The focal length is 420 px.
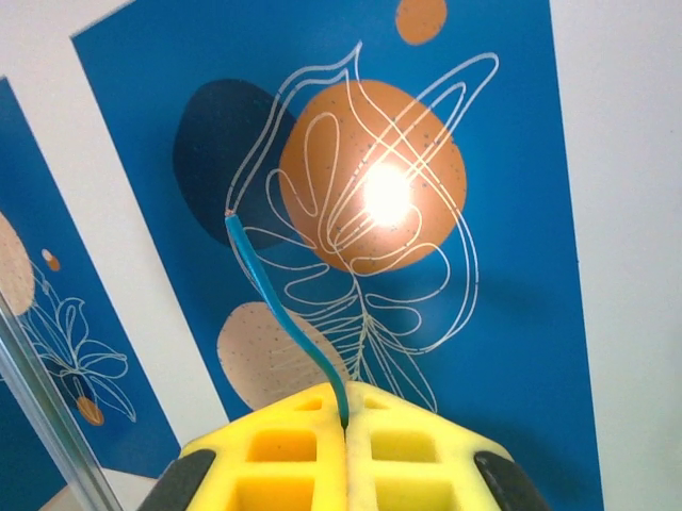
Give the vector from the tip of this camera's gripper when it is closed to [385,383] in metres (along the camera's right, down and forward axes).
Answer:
(0.045, 0.094, 0.323)

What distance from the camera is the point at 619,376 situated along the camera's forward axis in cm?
31.9

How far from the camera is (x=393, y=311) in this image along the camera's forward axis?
14.97 inches

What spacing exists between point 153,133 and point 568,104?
364 millimetres

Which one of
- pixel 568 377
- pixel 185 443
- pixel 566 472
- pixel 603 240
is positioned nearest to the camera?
pixel 603 240

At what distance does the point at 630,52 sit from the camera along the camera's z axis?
0.24 meters

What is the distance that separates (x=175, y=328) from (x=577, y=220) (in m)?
0.45

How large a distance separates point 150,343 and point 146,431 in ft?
0.62

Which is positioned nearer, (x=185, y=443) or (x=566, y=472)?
(x=566, y=472)

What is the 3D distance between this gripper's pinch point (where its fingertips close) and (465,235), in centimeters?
25.7

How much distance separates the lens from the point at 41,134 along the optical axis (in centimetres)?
48.3

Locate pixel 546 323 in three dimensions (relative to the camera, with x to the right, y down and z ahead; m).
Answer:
(0.163, 0.053, 0.327)

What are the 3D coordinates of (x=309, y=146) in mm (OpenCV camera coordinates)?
(-25, -92, 352)

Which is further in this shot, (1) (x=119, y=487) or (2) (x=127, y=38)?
(1) (x=119, y=487)

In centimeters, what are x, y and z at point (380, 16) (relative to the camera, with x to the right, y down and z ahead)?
(3.0, -16.8, 29.2)

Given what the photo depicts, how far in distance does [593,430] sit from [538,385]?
0.187 ft

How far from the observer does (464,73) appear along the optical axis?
28.5 centimetres

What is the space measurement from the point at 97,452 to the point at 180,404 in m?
0.31

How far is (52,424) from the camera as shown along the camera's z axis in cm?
71.1

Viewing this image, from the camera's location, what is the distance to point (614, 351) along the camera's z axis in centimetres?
31.4

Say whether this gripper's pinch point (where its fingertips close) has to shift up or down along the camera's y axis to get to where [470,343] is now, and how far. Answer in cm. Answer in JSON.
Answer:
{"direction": "down", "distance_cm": 4.2}

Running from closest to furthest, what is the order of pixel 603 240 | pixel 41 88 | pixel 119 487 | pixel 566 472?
pixel 603 240 → pixel 566 472 → pixel 41 88 → pixel 119 487

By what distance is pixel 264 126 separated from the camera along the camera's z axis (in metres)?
0.36

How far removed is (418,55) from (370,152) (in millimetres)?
78

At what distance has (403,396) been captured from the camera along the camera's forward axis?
414 mm

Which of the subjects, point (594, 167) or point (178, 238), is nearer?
point (594, 167)

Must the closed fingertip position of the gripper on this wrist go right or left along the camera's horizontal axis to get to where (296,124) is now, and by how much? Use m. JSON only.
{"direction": "left", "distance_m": 0.036}
